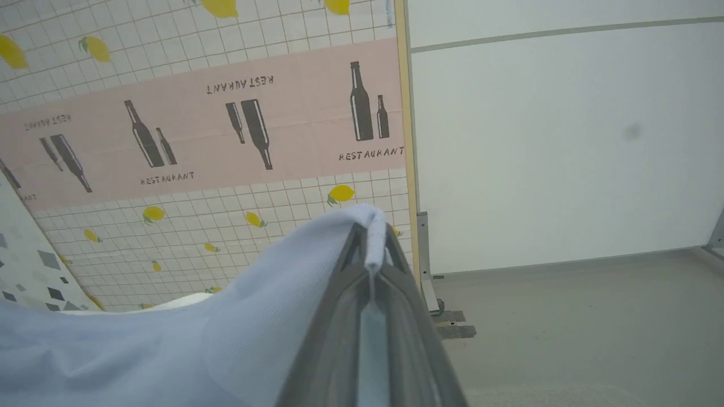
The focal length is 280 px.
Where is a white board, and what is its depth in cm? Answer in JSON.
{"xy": [569, 122], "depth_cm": 79.3}
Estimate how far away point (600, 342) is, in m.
0.80
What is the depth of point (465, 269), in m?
1.05
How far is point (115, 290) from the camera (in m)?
0.96
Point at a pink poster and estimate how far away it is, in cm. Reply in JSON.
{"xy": [290, 116], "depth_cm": 65.1}
